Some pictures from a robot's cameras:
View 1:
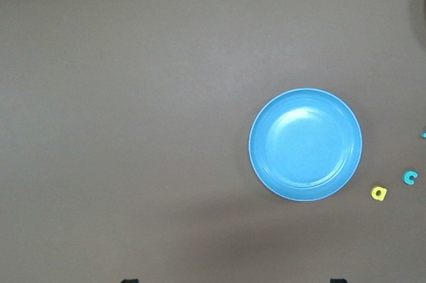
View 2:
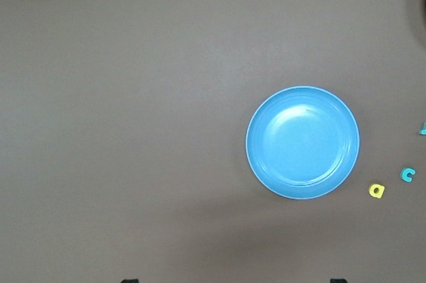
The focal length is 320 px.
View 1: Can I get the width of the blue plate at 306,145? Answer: Around 0.20 m
